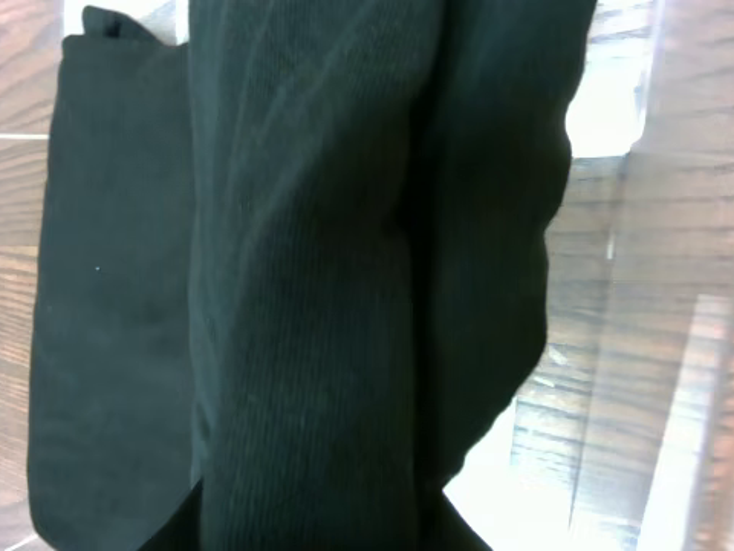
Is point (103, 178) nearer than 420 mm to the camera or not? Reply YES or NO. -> YES
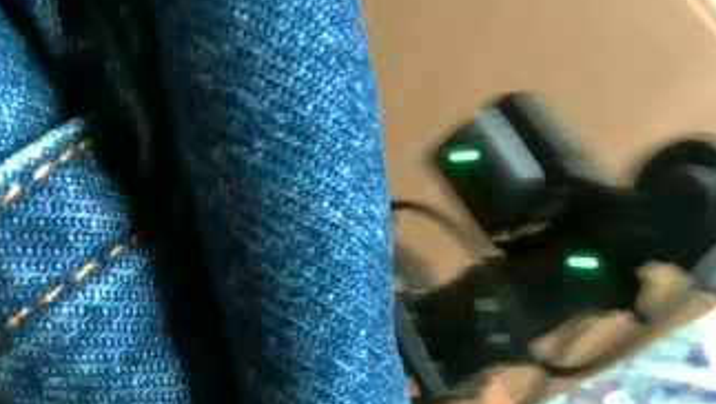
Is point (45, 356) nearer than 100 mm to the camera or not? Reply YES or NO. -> YES
